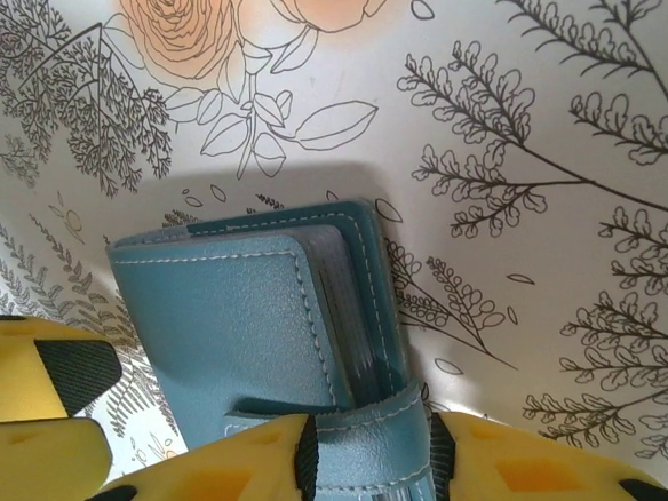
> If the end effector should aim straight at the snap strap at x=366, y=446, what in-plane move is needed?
left: 0.2 centimeters, down: 0.3 centimeters
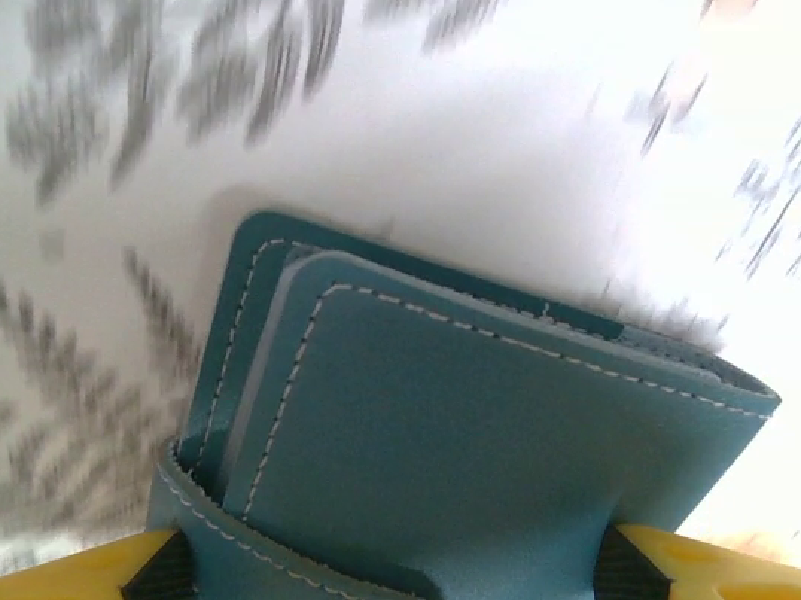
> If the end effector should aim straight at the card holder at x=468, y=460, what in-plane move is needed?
right: 1.0 centimeters, up: 2.2 centimeters
